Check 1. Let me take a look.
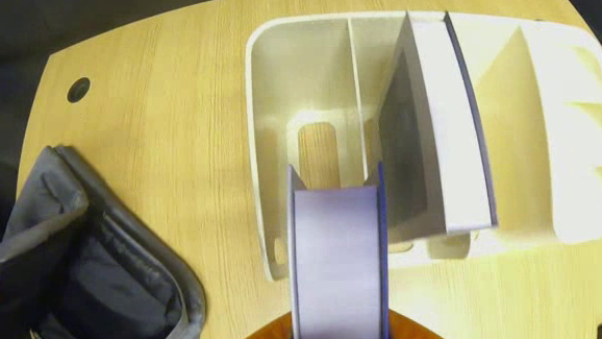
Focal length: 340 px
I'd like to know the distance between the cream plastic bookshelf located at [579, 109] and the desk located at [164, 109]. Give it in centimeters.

Roughly 52.8 cm

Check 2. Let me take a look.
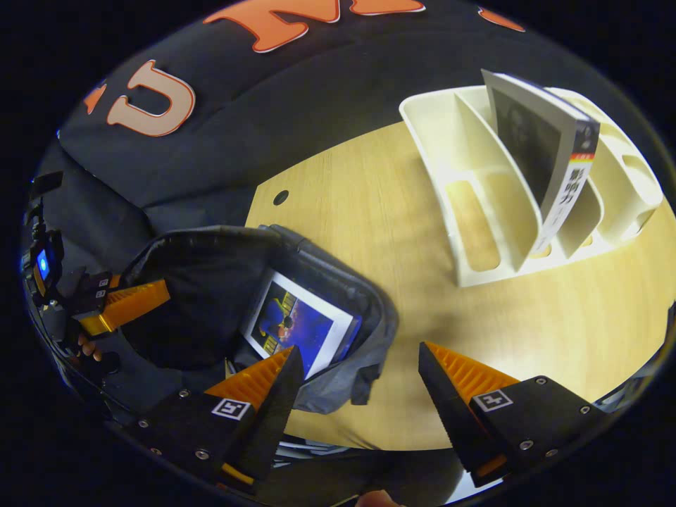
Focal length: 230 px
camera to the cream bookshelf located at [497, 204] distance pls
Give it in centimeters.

Roughly 26.4 cm

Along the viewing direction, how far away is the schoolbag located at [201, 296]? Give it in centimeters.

Roughly 25.9 cm

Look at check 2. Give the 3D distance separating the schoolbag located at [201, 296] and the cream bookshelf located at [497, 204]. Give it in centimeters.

Roughly 43.9 cm

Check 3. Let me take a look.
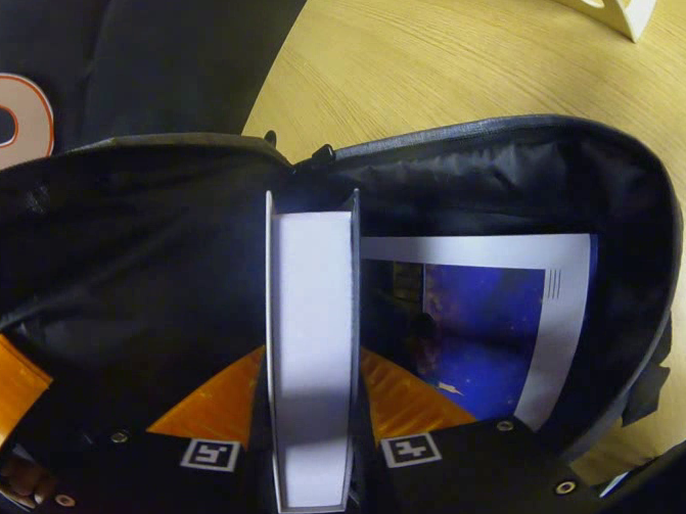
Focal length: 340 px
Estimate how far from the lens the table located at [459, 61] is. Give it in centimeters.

Roughly 22.0 cm

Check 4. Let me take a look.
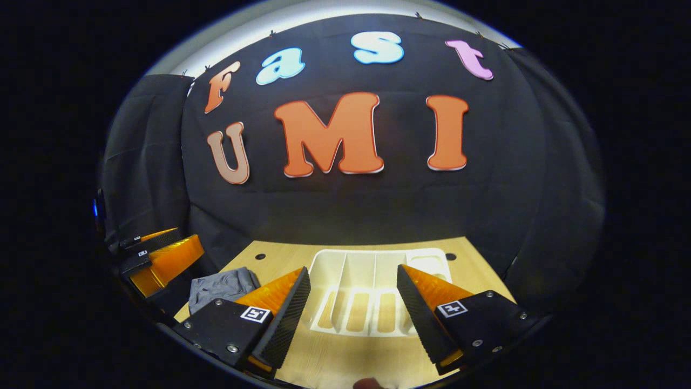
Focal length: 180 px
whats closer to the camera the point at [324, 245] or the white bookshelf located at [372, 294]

The white bookshelf located at [372, 294]

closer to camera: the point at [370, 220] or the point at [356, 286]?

The point at [356, 286]

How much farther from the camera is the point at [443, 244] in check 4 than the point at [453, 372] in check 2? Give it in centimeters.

56.9 cm

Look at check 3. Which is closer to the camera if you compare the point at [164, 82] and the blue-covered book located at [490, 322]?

The blue-covered book located at [490, 322]

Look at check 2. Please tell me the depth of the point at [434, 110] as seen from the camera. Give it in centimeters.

Roughly 23.0 cm

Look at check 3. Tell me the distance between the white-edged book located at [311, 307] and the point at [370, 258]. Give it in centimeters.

Roughly 14.2 cm

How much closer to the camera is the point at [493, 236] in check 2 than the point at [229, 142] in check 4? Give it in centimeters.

33.4 cm

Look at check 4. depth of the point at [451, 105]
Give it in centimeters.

Roughly 40.6 cm

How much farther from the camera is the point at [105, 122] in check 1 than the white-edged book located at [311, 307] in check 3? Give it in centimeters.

35.6 cm

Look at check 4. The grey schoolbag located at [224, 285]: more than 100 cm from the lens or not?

No

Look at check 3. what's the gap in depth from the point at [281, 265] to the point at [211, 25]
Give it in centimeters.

Roughly 22.4 cm

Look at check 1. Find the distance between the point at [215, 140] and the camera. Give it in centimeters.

Roughly 44.2 cm

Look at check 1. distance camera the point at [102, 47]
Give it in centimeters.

Roughly 54.0 cm

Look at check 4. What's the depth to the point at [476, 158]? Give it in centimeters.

Roughly 47.0 cm

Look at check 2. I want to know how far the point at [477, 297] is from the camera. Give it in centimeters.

Roughly 24.9 cm

